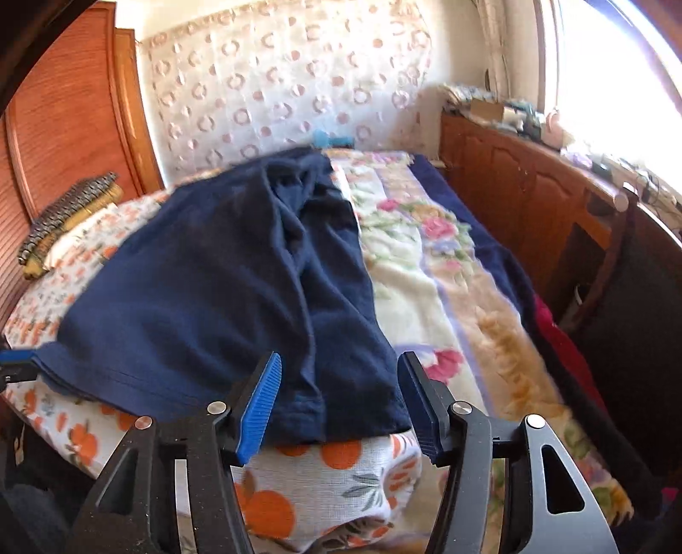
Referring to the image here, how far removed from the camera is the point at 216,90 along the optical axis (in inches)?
56.14

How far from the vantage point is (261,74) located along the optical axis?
1401 millimetres

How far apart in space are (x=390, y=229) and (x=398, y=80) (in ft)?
5.374

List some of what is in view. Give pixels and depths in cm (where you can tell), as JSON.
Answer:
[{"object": "wooden wardrobe", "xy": [73, 107]}, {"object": "patterned curtain", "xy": [281, 85], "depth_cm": 149.0}, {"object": "floral blanket", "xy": [426, 264], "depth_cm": 60.0}, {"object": "wooden cabinet", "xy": [524, 188], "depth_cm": 95.8}, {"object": "garment", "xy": [222, 281]}]

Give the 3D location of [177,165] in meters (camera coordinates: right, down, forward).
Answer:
(-1.389, -1.129, 1.797)

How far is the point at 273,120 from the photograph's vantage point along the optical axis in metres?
1.675

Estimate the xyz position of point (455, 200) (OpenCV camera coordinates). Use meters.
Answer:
(0.434, -0.338, 0.839)

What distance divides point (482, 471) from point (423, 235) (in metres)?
0.698

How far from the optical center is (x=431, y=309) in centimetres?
49.8

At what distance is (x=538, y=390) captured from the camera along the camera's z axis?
358 millimetres

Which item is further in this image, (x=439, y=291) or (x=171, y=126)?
(x=171, y=126)

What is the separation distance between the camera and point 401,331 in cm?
46.7

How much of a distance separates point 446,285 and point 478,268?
0.120 m

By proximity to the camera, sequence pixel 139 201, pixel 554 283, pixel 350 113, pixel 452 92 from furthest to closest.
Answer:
pixel 350 113
pixel 452 92
pixel 554 283
pixel 139 201

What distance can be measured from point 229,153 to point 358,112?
1.078 meters

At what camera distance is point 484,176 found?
4.231 feet

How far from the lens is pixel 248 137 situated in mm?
1743

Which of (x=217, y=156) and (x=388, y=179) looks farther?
(x=217, y=156)
